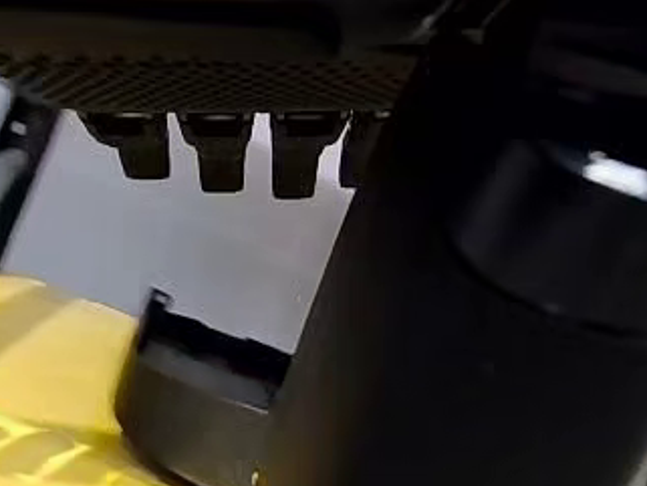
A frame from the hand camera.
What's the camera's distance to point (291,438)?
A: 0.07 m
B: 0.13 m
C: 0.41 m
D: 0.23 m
A: 0.07 m
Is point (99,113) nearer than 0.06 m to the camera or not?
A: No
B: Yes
A: No
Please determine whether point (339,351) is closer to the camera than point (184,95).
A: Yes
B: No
A: Yes
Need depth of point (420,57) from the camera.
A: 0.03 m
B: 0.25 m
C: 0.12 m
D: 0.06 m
D: 0.06 m
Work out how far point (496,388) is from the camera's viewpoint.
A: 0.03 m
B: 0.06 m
B: 0.06 m
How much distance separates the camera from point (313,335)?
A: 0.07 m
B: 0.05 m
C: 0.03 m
A: 0.07 m
